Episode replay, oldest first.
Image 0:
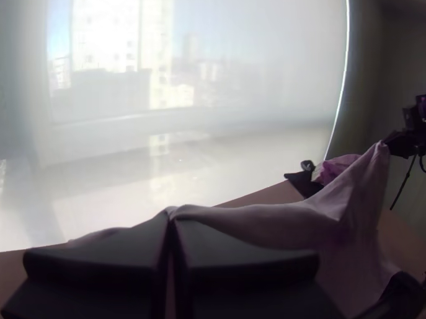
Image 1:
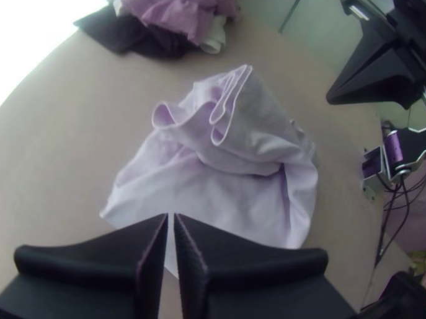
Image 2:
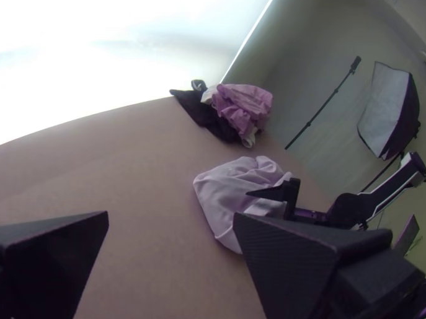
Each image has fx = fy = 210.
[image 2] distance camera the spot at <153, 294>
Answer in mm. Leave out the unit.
252
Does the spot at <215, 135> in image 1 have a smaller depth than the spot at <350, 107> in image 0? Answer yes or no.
Yes
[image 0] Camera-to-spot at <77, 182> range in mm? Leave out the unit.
447
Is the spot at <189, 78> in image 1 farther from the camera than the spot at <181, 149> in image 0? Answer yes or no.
No
